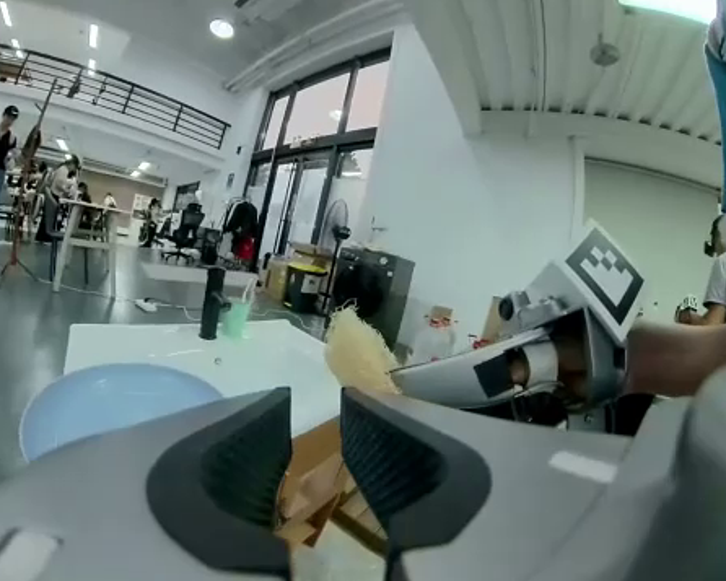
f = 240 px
### Please estimate how far the sponge @ (358, 349) lies from the plate @ (108, 406).
[a] 1.1 ft [b] 0.7 ft
[a] 1.1 ft

### How far away does the sponge @ (358, 349) sit from the point where this was shot?
[a] 0.5 ft [b] 1.0 ft
[a] 0.5 ft

### Looking at this photo, what's the depth of the plate @ (108, 406)?
[a] 0.3 ft [b] 0.7 ft
[b] 0.7 ft

### Could you check which is nearer to the camera, pixel (318, 83) or pixel (357, 51)?
[a] pixel (318, 83) [b] pixel (357, 51)
[b] pixel (357, 51)

### Quick one: depth of pixel (280, 106)?
[a] 14.1 ft [b] 23.6 ft
[a] 14.1 ft

### how much further back is pixel (399, 168) compared to pixel (430, 449)
[a] 8.7 ft [b] 23.7 ft [c] 14.4 ft [d] 5.3 ft
[a] 8.7 ft

